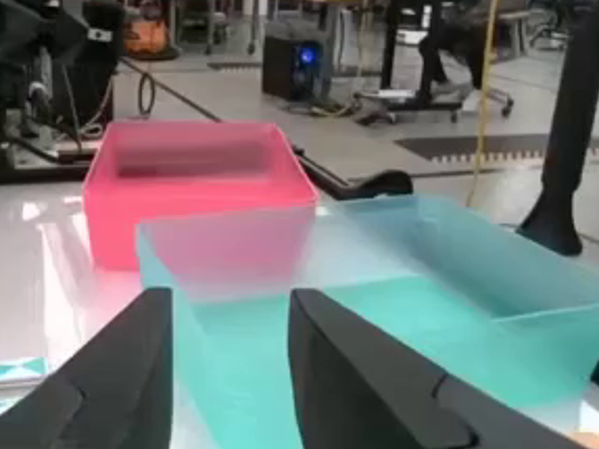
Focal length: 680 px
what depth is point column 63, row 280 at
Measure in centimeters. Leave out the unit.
49.5
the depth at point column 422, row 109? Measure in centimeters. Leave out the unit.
516.2
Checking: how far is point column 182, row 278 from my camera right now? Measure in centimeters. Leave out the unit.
47.9
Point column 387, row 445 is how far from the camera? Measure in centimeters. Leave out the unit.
7.5
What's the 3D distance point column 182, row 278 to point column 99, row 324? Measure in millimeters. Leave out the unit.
68
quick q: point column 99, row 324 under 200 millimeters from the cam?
No.
